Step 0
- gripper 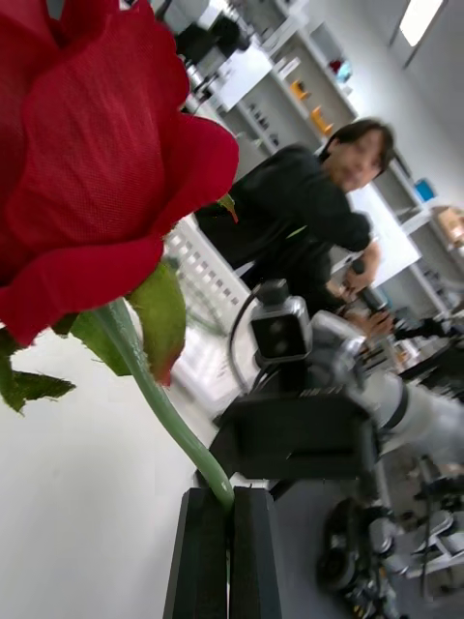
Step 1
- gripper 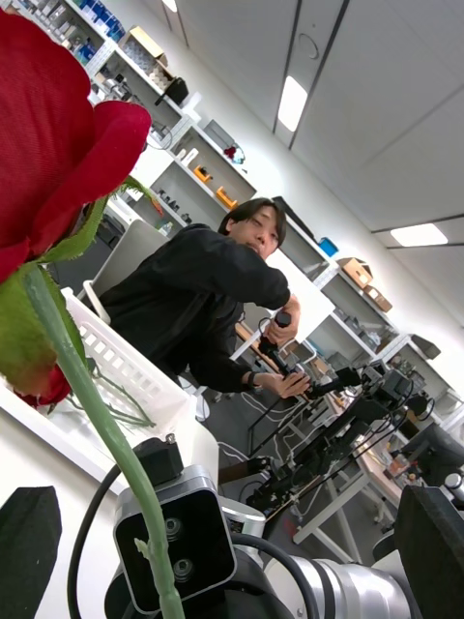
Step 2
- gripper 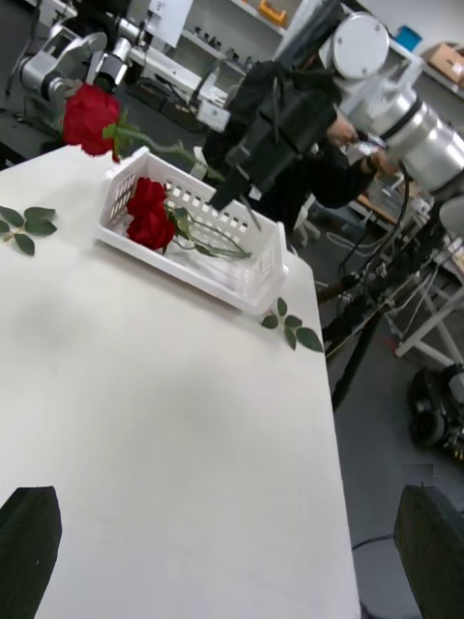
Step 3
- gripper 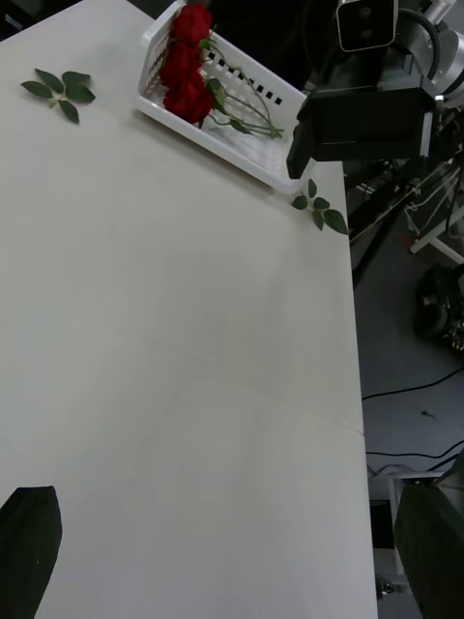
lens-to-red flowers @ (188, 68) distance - 71.8 centimetres
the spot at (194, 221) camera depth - 60.6 centimetres
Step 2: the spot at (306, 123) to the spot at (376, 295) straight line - 67.3 centimetres
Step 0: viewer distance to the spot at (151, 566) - 39.7 centimetres
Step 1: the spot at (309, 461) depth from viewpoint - 90.4 centimetres
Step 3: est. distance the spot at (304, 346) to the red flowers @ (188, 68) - 57.0 centimetres
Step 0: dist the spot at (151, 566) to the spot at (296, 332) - 30.6 centimetres
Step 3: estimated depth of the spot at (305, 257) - 70.6 centimetres
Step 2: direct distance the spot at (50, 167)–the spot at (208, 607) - 82.9 centimetres
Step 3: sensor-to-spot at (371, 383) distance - 183.0 centimetres
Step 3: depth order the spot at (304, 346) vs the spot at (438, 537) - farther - the spot at (304, 346)
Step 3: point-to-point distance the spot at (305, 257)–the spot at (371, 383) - 132.7 centimetres
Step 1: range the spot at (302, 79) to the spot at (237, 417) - 353.3 centimetres
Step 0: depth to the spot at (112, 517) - 39.4 centimetres
